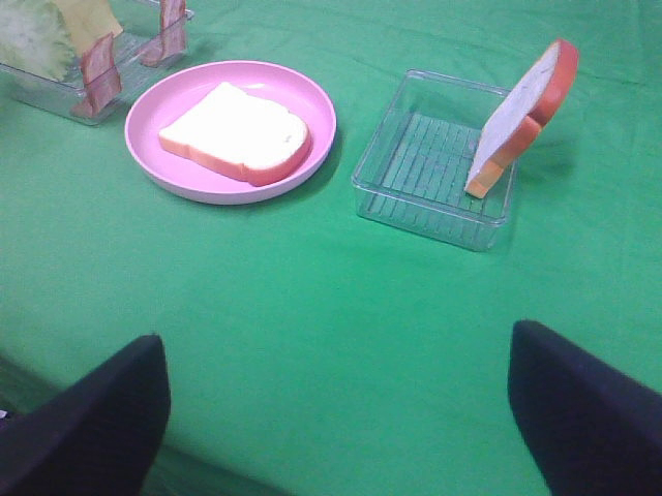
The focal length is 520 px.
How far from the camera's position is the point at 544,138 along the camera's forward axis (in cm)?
56.2

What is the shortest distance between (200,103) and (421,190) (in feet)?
0.804

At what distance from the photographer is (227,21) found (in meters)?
0.705

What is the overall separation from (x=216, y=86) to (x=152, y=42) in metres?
0.093

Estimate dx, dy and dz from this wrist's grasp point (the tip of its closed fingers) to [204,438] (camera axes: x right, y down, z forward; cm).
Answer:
(-8.4, 10.8, 22.6)

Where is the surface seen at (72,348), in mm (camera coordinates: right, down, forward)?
(-190, 88, 384)

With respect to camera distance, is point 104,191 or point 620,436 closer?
point 620,436

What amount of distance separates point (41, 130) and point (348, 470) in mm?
453

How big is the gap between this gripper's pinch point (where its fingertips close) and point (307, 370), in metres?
0.267

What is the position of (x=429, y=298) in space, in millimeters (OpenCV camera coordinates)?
(81, 56, 421)

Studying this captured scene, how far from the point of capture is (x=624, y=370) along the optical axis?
0.385 m

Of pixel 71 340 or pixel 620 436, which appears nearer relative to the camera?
pixel 620 436

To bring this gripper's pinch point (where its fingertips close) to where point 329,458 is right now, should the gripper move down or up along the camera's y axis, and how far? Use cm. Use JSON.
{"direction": "down", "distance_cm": 11.8}

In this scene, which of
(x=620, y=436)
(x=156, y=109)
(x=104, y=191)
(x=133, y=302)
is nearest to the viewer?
(x=620, y=436)

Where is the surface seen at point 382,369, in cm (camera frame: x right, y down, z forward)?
(3.8, 10.2, 37.9)

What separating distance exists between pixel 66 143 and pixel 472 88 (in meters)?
0.427

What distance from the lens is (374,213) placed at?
1.533 ft

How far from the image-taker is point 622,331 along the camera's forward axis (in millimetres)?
407

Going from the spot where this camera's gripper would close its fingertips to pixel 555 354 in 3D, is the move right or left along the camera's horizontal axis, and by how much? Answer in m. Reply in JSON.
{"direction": "right", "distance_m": 0.043}

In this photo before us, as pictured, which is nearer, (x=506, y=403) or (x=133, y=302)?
(x=506, y=403)

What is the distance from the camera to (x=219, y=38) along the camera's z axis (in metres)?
0.674

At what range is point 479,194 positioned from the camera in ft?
1.617

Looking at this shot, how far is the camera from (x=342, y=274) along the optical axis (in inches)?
17.08

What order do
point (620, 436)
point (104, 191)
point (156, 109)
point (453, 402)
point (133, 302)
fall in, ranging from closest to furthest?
point (620, 436)
point (453, 402)
point (133, 302)
point (104, 191)
point (156, 109)

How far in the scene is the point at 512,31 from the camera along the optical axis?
71.3 centimetres

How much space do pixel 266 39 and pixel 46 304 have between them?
0.430m

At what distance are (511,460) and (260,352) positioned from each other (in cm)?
18.6
